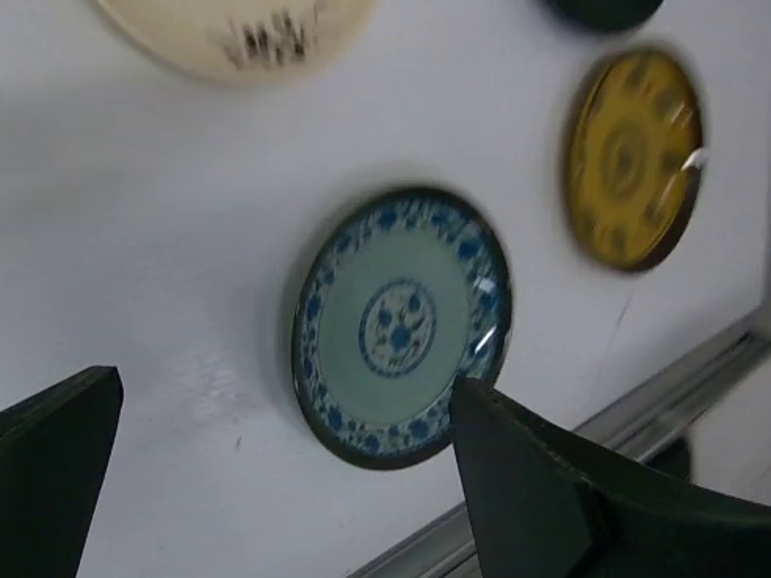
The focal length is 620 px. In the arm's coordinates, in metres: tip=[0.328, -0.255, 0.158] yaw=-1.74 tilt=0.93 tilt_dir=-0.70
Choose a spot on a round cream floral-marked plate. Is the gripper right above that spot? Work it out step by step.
Round cream floral-marked plate: pixel (234, 10)
Spot straight below the gripper: (122, 326)
Gap right in the picture ≈ 0.048 m
Gap up in the picture ≈ 0.132 m
Picture right, in the arm's axes = (cos(yaw), sin(yaw)) = (cos(-1.74), sin(-1.74)) = (-0.168, -0.986)
Picture up, in the arm's axes = (-sin(yaw), cos(yaw)) = (0.986, -0.168)
Move = gap right × picture right + gap up × picture up = 0.048 × (-0.168, -0.986) + 0.132 × (0.986, -0.168) = (0.122, -0.070) m
Goal = tip + move = (0.328, -0.255) + (0.122, -0.070) = (0.450, -0.325) m
Distance to move = √(0.122² + (-0.070)²) = 0.141 m
Lined up (within 0.02 m)? 0.141 ≥ 0.02, so no
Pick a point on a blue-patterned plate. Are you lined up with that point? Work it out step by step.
Blue-patterned plate: pixel (405, 303)
Spot straight below the gripper: (122, 326)
Gap right in the picture ≈ 0.152 m
Gap up in the picture ≈ 0.003 m
Picture right, in the arm's axes = (cos(yaw), sin(yaw)) = (cos(-1.74), sin(-1.74)) = (-0.168, -0.986)
Picture up, in the arm's axes = (-sin(yaw), cos(yaw)) = (0.986, -0.168)
Move = gap right × picture right + gap up × picture up = 0.152 × (-0.168, -0.986) + 0.003 × (0.986, -0.168) = (-0.023, -0.150) m
Goal = tip + move = (0.328, -0.255) + (-0.023, -0.150) = (0.305, -0.405) m
Distance to move = √((-0.023)² + (-0.150)²) = 0.152 m
Lined up (within 0.02 m)? 0.152 ≥ 0.02, so no
